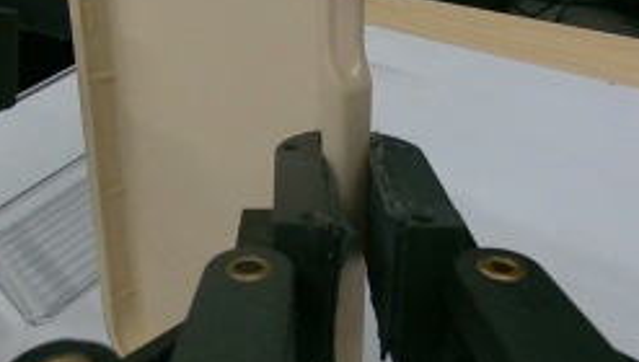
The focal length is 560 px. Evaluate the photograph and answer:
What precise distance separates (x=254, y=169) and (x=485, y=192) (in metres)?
0.217

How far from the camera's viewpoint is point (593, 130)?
0.330 m

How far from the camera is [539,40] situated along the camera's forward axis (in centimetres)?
45.0

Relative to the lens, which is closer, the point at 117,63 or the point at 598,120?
the point at 117,63

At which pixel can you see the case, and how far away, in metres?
[203, 96], 0.117 metres

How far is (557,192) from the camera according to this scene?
0.298 meters

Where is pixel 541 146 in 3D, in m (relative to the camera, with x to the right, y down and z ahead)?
(0.128, -0.020, 0.327)

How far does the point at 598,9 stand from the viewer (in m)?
1.625

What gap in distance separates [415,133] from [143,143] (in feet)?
0.804

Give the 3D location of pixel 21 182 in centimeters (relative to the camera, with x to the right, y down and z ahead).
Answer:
(-20.6, 0.1, 37.9)

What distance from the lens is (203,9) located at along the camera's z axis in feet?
0.360

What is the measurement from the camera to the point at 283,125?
0.108m

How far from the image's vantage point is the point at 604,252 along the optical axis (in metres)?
0.267

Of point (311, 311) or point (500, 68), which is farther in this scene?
point (500, 68)

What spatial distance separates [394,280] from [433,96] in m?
0.319

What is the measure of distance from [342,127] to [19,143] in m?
0.405

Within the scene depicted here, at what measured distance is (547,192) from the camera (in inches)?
11.79

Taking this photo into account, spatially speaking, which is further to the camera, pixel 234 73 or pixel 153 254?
pixel 153 254
